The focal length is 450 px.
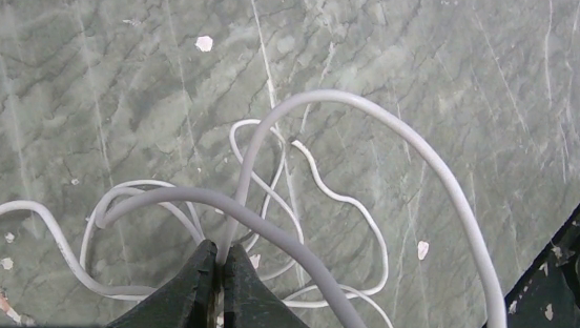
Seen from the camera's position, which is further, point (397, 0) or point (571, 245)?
point (571, 245)

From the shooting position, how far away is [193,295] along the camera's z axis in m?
0.09

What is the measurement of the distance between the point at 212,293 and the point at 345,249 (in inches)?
5.19

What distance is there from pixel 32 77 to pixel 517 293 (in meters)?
0.31

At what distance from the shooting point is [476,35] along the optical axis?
28.4 centimetres

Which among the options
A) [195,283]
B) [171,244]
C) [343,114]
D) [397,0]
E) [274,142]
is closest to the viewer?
[195,283]

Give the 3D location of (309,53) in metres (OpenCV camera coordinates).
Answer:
(0.008, -0.051, 0.216)

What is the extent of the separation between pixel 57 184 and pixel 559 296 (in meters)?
0.33

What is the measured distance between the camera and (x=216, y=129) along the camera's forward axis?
189 mm

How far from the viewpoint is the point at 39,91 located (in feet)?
0.50

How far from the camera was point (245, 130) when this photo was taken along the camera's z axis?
196mm

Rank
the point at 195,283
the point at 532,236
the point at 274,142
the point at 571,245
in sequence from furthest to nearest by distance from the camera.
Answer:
the point at 571,245
the point at 532,236
the point at 274,142
the point at 195,283

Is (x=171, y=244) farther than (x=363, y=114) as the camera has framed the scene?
No

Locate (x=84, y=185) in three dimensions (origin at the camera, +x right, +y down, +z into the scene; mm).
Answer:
(-75, 8, 159)

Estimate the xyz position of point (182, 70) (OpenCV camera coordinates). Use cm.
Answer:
(-4.4, -3.7, 18.1)

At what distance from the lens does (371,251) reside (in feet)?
0.77

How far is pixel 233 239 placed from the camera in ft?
0.62

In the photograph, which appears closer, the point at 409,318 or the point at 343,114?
the point at 343,114

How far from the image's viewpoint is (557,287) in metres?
0.33

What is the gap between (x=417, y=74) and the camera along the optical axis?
0.840ft

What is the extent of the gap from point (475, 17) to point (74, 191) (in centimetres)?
24.4

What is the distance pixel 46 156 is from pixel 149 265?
5.6 cm

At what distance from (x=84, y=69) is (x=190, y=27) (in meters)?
0.05
